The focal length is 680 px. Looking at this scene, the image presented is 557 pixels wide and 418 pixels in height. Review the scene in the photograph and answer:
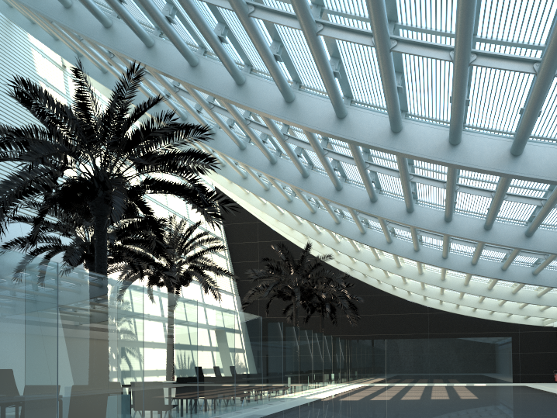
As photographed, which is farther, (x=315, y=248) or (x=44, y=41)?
(x=315, y=248)

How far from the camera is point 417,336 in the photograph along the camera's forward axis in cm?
4055

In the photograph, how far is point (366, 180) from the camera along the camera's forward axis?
1560 centimetres

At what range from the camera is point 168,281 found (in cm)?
2471

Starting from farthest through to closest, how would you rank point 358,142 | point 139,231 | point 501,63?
point 139,231, point 358,142, point 501,63

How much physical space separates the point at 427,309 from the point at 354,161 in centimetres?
2782

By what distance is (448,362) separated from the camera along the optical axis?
1519 inches

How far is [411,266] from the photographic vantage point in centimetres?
2905

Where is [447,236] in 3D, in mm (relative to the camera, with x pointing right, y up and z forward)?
(4627, -769, 18911)

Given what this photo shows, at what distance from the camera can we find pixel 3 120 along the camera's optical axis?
72.1ft

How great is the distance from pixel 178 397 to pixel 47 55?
17.8 metres

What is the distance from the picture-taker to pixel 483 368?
38.1 m

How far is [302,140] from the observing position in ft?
49.9

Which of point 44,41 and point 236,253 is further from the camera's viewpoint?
point 236,253

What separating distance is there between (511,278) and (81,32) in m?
15.4

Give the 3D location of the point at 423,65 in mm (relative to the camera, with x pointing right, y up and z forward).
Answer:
(1945, 1884, 9732)

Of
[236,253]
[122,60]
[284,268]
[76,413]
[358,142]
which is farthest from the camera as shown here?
[236,253]

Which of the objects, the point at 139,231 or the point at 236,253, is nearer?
the point at 139,231

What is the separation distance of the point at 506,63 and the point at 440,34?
87 centimetres

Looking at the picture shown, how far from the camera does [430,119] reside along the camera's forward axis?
1162 centimetres

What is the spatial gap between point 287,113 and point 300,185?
617cm

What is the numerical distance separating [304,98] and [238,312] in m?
7.43

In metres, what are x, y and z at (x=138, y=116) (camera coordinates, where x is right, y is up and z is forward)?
(-2.79, 1.79, 13.95)
